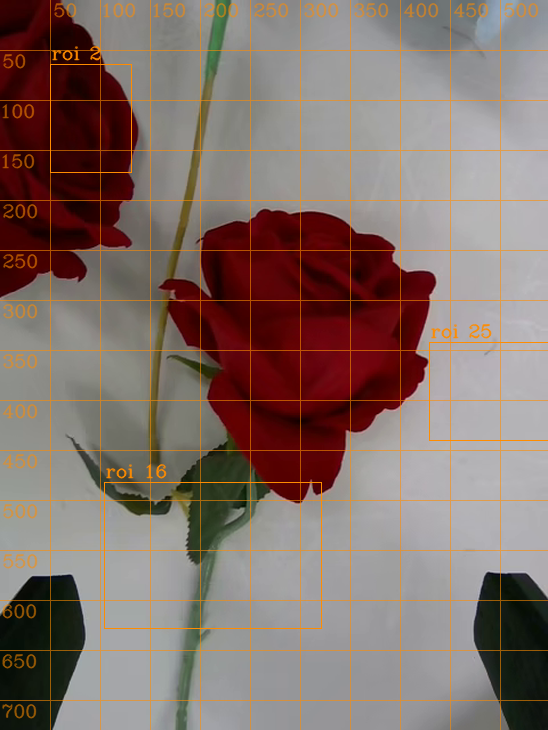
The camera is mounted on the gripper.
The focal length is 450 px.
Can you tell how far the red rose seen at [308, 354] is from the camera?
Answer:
~0.12 meters
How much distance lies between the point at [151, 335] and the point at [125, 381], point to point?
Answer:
~0.02 meters
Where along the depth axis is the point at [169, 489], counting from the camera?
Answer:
~0.20 meters
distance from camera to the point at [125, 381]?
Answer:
~0.19 meters
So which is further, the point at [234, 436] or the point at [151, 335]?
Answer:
the point at [151, 335]
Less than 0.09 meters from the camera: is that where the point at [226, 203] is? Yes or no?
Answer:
no
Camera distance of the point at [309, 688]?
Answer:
~0.23 meters
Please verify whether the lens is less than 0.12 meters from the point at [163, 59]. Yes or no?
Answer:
no
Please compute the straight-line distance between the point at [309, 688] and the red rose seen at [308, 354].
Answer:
~0.20 meters
